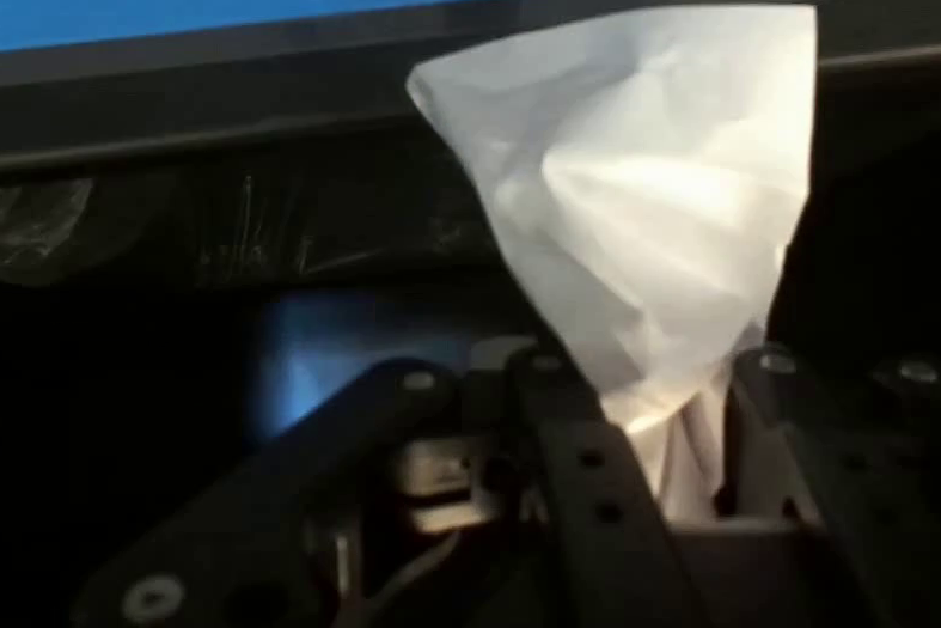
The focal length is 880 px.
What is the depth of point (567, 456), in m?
0.10
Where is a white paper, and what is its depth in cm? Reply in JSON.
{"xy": [621, 121], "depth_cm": 13.0}
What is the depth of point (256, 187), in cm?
56.2
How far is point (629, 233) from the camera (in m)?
0.13
